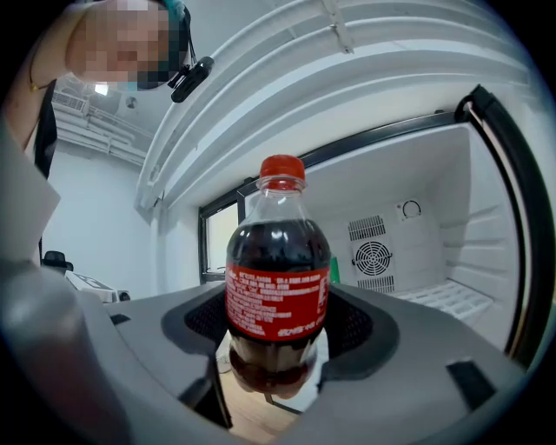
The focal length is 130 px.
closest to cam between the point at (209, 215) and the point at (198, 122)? Looking at the point at (209, 215) and the point at (198, 122), the camera sits closer to the point at (198, 122).
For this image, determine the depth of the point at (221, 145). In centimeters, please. In this image, the depth of the point at (221, 145) is roughly 100.1 cm.
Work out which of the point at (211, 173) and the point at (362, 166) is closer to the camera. Between the point at (211, 173) and the point at (362, 166), the one more in the foreground is the point at (362, 166).
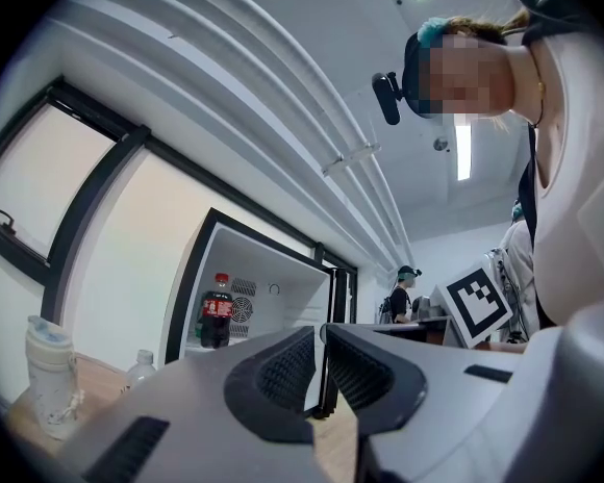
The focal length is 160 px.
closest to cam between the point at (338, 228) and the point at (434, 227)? Looking at the point at (338, 228) and the point at (434, 227), the camera sits closer to the point at (338, 228).
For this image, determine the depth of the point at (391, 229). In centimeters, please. In this image, the depth of the point at (391, 229) is roughly 168.5 cm.
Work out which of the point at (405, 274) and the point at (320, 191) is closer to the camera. Between the point at (405, 274) and the point at (320, 191), the one more in the foreground is the point at (320, 191).
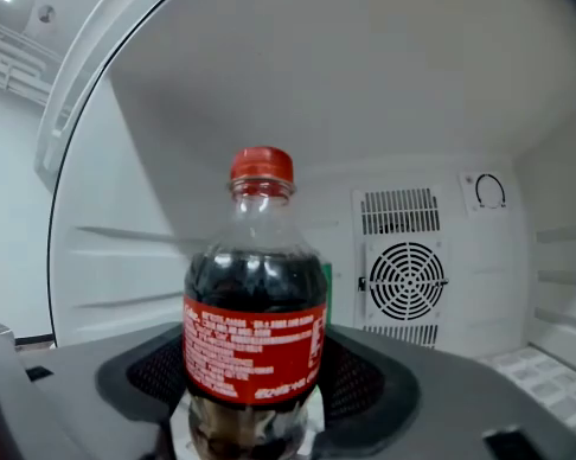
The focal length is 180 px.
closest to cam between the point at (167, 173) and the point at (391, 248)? Looking at the point at (167, 173) and the point at (391, 248), the camera sits closer to the point at (167, 173).
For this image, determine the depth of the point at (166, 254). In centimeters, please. In this image, the depth of the point at (166, 254) is roughly 10.0 cm.
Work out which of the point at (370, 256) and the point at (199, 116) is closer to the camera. Between the point at (370, 256) and the point at (199, 116), the one more in the foreground is the point at (199, 116).
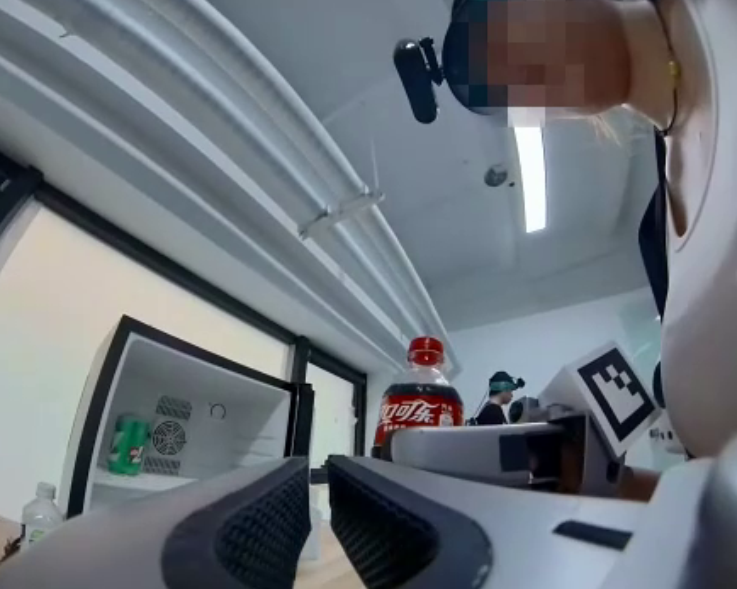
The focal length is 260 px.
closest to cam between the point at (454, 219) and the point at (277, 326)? Looking at the point at (454, 219) and the point at (277, 326), the camera sits closer to the point at (277, 326).
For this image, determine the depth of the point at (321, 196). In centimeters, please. In this image, the depth of the point at (321, 196) is roughly 108.7 cm.
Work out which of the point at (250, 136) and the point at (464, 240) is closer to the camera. Between the point at (250, 136) and the point at (464, 240), the one more in the foreground is the point at (250, 136).
